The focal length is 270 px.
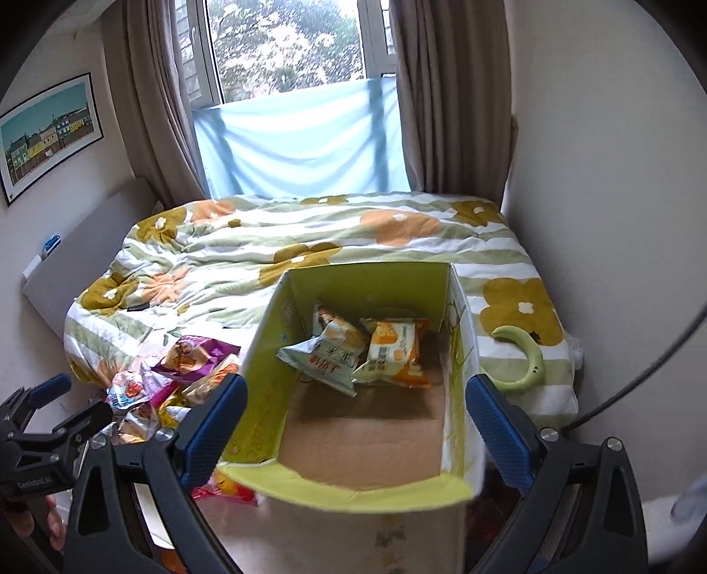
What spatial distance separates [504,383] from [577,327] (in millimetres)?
433

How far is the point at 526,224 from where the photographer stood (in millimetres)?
1060

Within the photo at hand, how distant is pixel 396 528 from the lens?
0.240 meters

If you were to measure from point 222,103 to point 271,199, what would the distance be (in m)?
0.735

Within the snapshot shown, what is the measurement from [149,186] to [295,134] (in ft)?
3.384

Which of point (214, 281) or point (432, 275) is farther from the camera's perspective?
point (214, 281)

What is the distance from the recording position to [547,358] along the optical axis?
55.0cm

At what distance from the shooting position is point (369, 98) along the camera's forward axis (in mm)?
1137

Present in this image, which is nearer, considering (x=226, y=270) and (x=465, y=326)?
(x=465, y=326)

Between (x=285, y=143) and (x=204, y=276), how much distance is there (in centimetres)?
91.2

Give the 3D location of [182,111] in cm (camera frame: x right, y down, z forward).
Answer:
(-97.9, -108.8, 103.6)

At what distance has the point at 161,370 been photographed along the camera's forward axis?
1.193 ft

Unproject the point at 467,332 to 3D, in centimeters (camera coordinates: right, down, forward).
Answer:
(12.8, 3.4, 28.6)

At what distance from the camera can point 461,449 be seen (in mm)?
246

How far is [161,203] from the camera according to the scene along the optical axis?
54.19 inches

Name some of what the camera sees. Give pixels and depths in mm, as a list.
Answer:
- pale green packet (329, 353): 367 mm
- green cardboard box (265, 353): 334 mm
- orange-and-white packet (396, 353): 354 mm

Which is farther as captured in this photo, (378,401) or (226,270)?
(226,270)

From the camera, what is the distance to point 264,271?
93.1 centimetres
